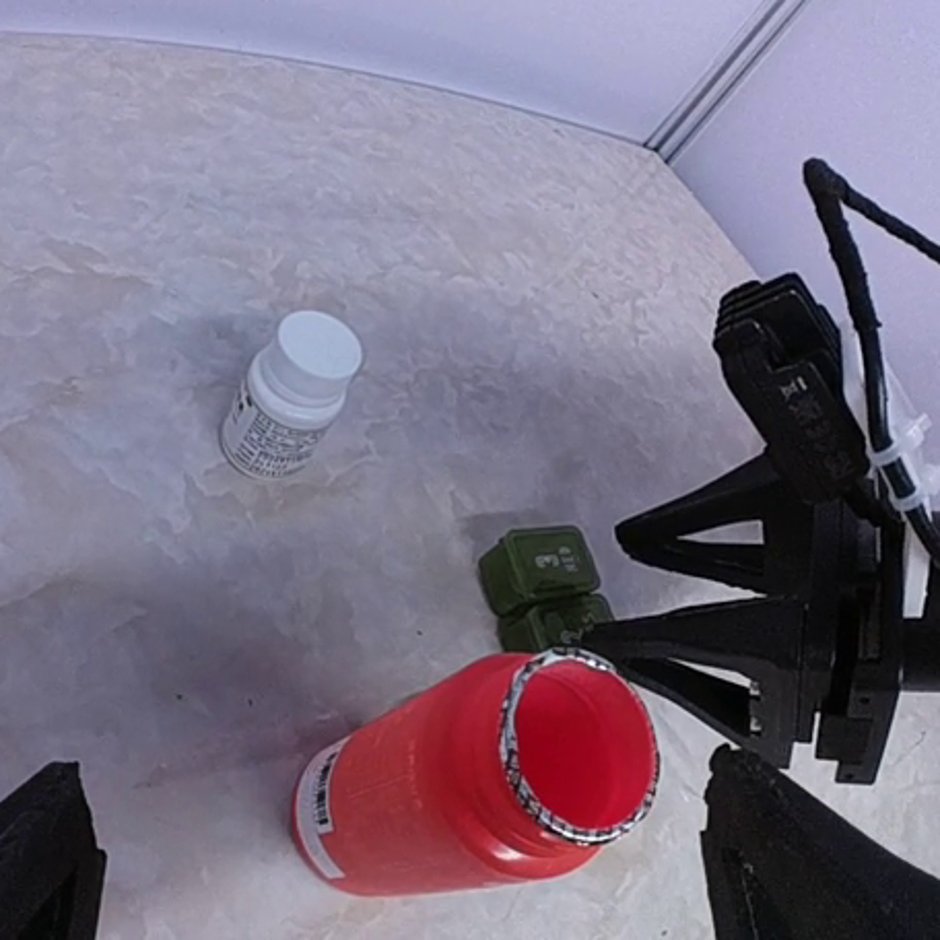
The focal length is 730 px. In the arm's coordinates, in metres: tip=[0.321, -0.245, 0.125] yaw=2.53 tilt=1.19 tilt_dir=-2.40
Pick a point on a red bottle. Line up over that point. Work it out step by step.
Red bottle: at (495, 780)
Where the gripper would land: (203, 867)
Error right in the picture ≈ 0.031 m
Error up in the picture ≈ 0.010 m
Picture right, in the arm's axes = (cos(yaw), sin(yaw)) = (cos(2.53), sin(2.53)) = (-0.819, 0.574)
Picture up, in the arm's axes = (-sin(yaw), cos(yaw)) = (-0.574, -0.819)
Move = error right × picture right + error up × picture up = 0.031 × (-0.819, 0.574) + 0.010 × (-0.574, -0.819) = (-0.031, 0.010) m
Goal = tip + move = (0.321, -0.245) + (-0.031, 0.010) = (0.290, -0.235) m
Length of the move = √((-0.031)² + 0.010²) = 0.033 m
Lined up before the move (within 0.02 m)? 0.033 ≥ 0.02, so no
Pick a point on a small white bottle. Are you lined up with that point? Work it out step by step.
Small white bottle: at (297, 378)
Where the gripper would land: (203, 867)
Error right in the picture ≈ 0.000 m
Error up in the picture ≈ 0.136 m
Picture right, in the arm's axes = (cos(yaw), sin(yaw)) = (cos(2.53), sin(2.53)) = (-0.819, 0.574)
Picture up, in the arm's axes = (-sin(yaw), cos(yaw)) = (-0.574, -0.819)
Move = error right × picture right + error up × picture up = 0.000 × (-0.819, 0.574) + 0.136 × (-0.574, -0.819) = (-0.078, -0.111) m
Goal = tip + move = (0.321, -0.245) + (-0.078, -0.111) = (0.243, -0.356) m
Length of the move = √((-0.078)² + (-0.111)²) = 0.136 m
Lined up (within 0.02 m)? 0.136 ≥ 0.02, so no
